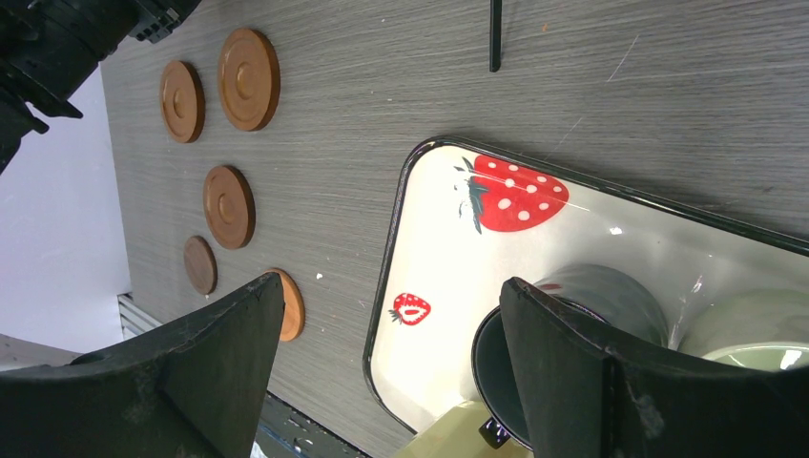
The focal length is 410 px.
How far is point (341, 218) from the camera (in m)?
0.415
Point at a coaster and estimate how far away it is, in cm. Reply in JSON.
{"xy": [248, 78], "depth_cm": 45.8}
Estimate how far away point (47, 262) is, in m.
0.789
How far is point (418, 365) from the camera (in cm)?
37.7
